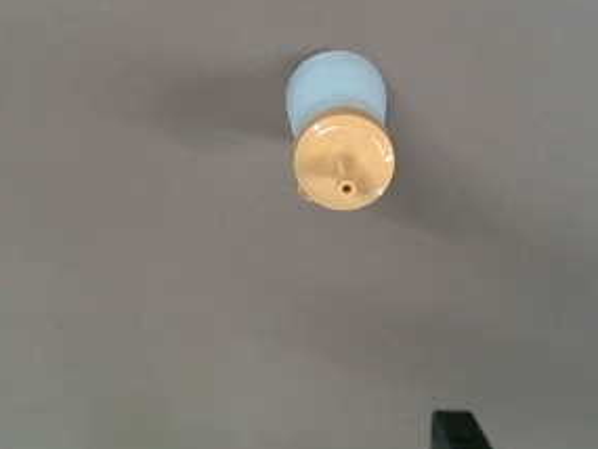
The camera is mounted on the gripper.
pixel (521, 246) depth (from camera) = 618 millimeters
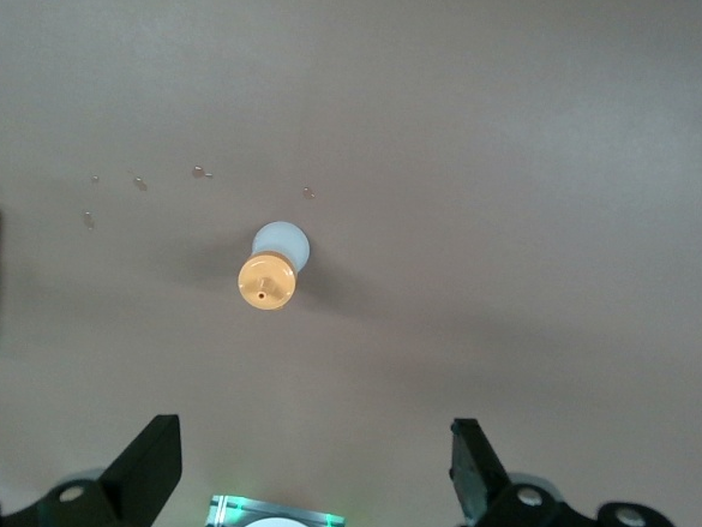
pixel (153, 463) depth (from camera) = 130 millimeters
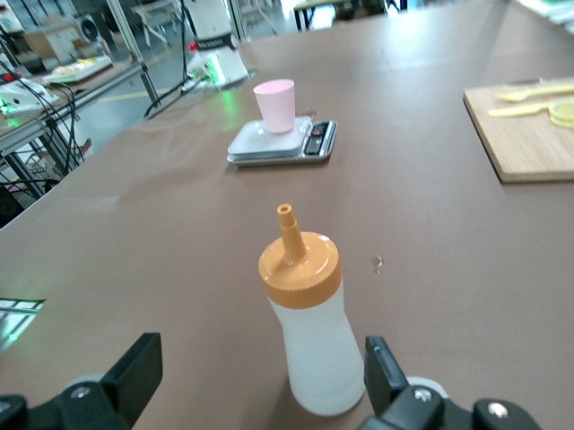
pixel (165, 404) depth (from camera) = 329 millimeters
